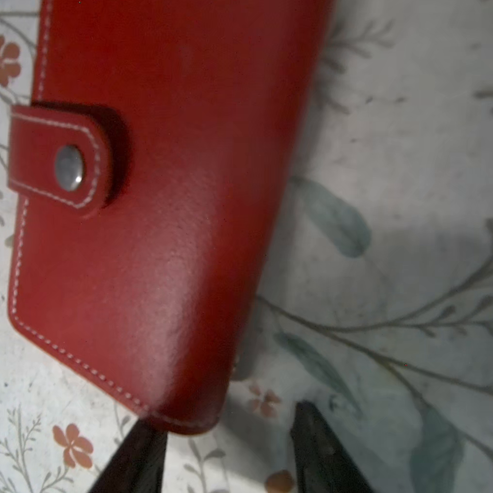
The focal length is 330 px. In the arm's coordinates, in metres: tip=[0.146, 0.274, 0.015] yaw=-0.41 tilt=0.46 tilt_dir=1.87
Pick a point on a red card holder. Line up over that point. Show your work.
Red card holder: pixel (182, 38)
Spot straight below the gripper: (242, 411)
Offset right in the image ≈ -0.008 m
Offset up in the image ≈ 0.093 m
Image right, in the arm's axes = (cos(yaw), sin(yaw)) = (cos(-0.41), sin(-0.41)) = (0.917, -0.399)
Image up, in the arm's axes = (-sin(yaw), cos(yaw)) = (0.399, 0.917)
Move = offset right × image right + offset up × image up = -0.008 × (0.917, -0.399) + 0.093 × (0.399, 0.917) = (0.030, 0.088) m
New position = tip + move = (0.146, 0.274) + (0.030, 0.088) = (0.176, 0.362) m
Length of the move = √(0.030² + 0.088²) = 0.093 m
Lined up already (within 0.02 m)? 0.093 ≥ 0.02, so no
